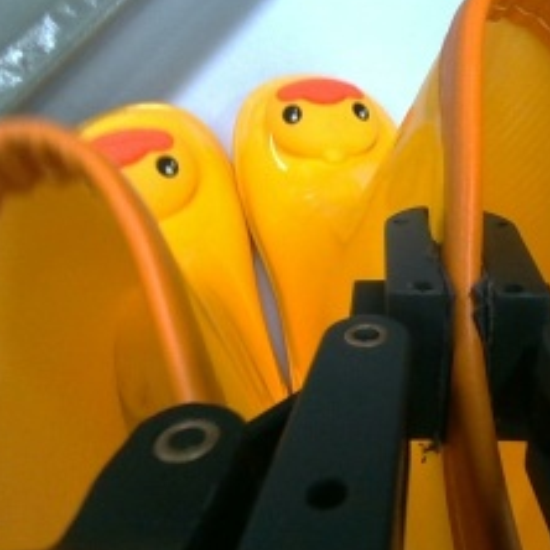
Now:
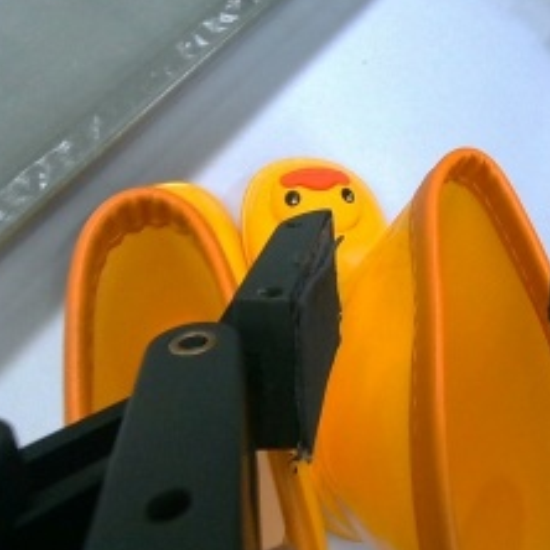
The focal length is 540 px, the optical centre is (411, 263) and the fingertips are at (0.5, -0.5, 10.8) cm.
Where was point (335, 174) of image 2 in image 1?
[344, 87]
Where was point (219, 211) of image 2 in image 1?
[204, 138]
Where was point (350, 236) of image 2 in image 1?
[367, 160]
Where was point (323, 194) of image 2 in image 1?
[330, 108]
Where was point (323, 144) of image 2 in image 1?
[329, 53]
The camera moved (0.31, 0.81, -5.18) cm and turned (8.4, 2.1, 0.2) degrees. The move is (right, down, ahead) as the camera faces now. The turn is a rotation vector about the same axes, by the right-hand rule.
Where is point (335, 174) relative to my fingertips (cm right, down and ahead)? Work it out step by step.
In image 1: (344, 87)
Lens distortion: small
Without the rotation = (344, 87) rotated by (-8.4, -2.1, -0.2) degrees = (326, 171)
Parallax in x = 326 − 335 = -9 px, too small to triangulate
Estimated depth ≈ 32.0 cm
Right of the camera = (x − centre x) × depth / focal length = (335 − 411) × 32.0 / 540 = -4.5 cm
Down from the camera = (y − centre y) × depth / focal length = (174 − 263) × 32.0 / 540 = -5.3 cm
From the fingertips = (right, down, depth) − fingertips = (-4.5, -5.3, 32.0) − (0.5, -0.5, 10.8) = (-5.0, -4.8, 21.2) cm
Between the fingers? no
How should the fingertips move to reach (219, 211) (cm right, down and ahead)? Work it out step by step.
In image 1: (204, 138)
Lens distortion: small
Without the rotation = (204, 138) rotated by (-8.4, -2.1, -0.2) degrees = (186, 219)
Parallax in x = 186 − 219 = -33 px
Pixels from centre = 186 − 411 = -225 px
Depth = (focal length × move right − pixels from centre × move ahead) / parallax = (540 × 0.31 − (-225) × (-5.18)) / (-33) = (167.4 − 1165.5) / (-33) = -998.1 / (-33) = 30.2 cm
Right of the camera = (x − centre x) × depth / focal length = (219 − 411) × 30.2 / 540 = -10.7 cm
Down from the camera = (y − centre y) × depth / focal length = (211 − 263) × 30.2 / 540 = -2.9 cm
From the fingertips = (right, down, depth) − fingertips = (-10.7, -2.9, 30.2) − (0.5, -0.5, 10.8) = (-11.2, -2.4, 19.4) cm
Between the fingers? no
